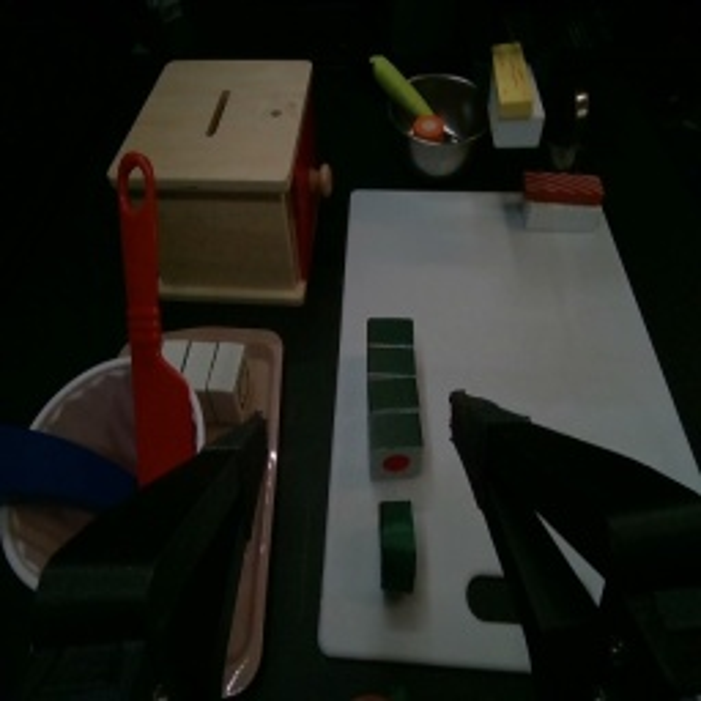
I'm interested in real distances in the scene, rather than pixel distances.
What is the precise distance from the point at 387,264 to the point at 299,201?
78 mm

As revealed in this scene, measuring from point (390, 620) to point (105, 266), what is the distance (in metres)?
0.295

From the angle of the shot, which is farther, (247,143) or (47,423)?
(247,143)

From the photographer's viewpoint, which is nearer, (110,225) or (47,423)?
(47,423)

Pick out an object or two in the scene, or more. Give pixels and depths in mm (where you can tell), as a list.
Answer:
- egg sushi (518, 80)
- bowl (439, 127): 364 mm

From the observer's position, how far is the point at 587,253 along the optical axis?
32.7 cm

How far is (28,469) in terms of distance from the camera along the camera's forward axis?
16.6cm

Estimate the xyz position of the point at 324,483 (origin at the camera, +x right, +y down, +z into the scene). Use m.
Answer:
(-0.016, 0.057, 0.253)

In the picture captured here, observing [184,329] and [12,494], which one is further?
[184,329]

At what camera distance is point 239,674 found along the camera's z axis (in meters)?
0.207

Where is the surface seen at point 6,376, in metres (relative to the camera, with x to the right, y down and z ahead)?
(-0.241, 0.012, 0.297)

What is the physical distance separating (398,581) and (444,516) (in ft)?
0.139

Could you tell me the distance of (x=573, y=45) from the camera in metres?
0.453

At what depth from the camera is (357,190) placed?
0.371 metres

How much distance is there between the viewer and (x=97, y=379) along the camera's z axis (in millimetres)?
195

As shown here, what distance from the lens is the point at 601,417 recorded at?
0.865ft

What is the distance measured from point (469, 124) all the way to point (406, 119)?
5.7cm

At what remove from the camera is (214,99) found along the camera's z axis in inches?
11.99
